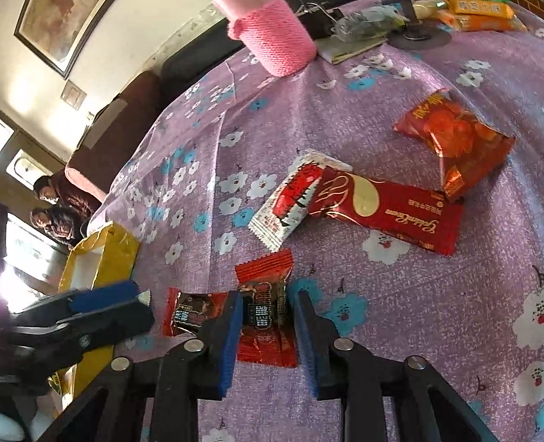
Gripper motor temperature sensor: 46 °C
Question: Give me the range from the camera to the red foil bag at pixel (457, 138).
Answer: ~3.6 inches.

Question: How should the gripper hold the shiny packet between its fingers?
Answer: Gently, without crushing it.

Question: Could you check if the long red bar packet at pixel (388, 210) is closer to the camera than 9 inches?
Answer: Yes.

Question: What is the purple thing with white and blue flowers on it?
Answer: It is a floral cloth covering the surface under the packets.

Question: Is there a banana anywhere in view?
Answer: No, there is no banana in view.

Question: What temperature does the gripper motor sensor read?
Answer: 46 °C

Question: Is it the case that the white-and-red packet at pixel (288, 207) lies farther from the camera than the spot at pixel (123, 127)?
Answer: No.

